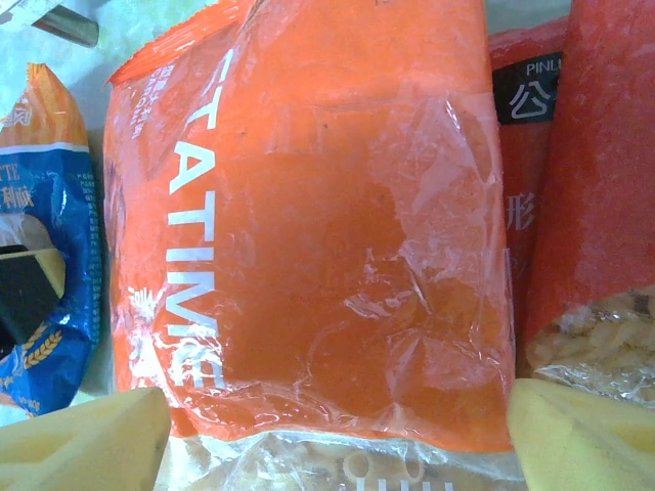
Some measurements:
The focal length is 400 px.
- fingertip move to the orange bag at pixel x=307, y=225 (m; use signs: + is right and down and forward): -0.007, -0.037, 0.019
